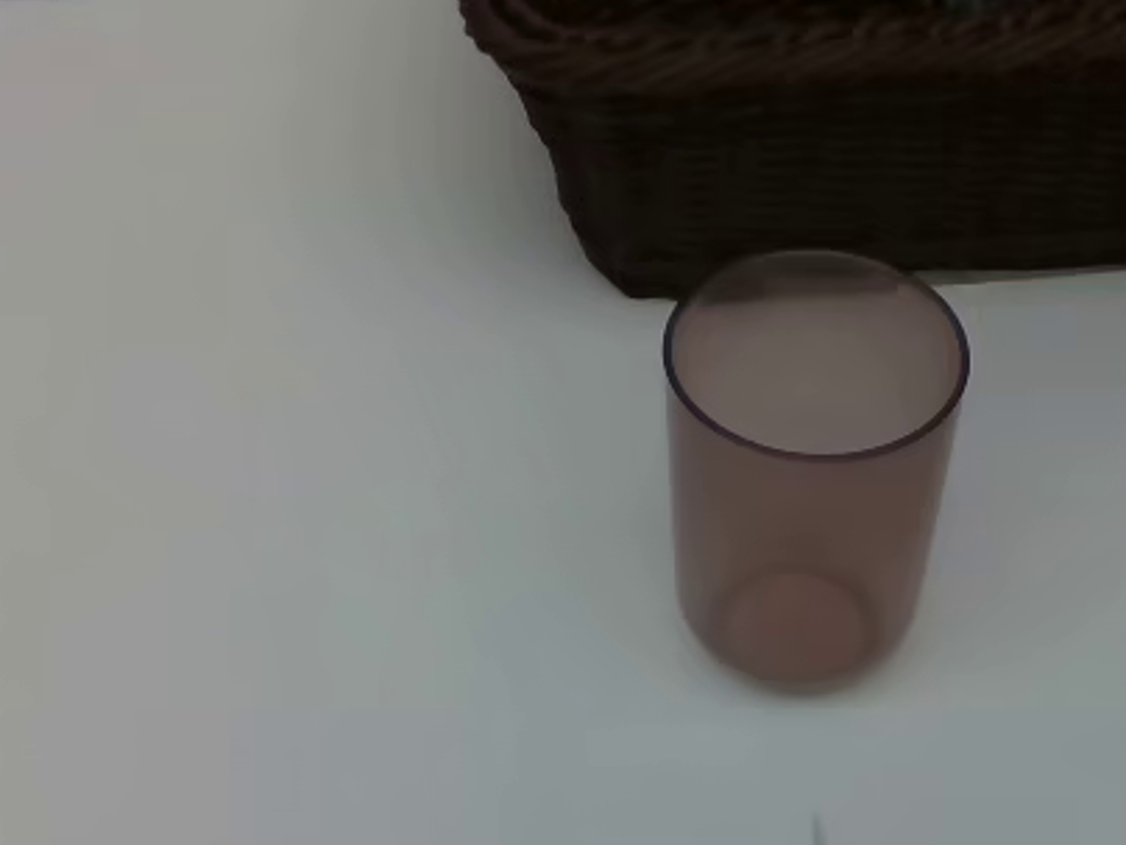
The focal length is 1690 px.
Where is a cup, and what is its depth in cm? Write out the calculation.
Pixel: (815, 363)
Opposite edges: (816, 252), (816, 687)
Size in pixels = 687 - 252 = 435 px
Real size: about 10.6 cm
Depth = focal length * real size / size in pixels = 1690 * 10.6 / 435 = 41.2 cm
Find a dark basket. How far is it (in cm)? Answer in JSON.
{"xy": [915, 132], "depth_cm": 47.4}
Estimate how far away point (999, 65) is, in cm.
45.0
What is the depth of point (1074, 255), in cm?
53.2
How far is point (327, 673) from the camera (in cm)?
43.2
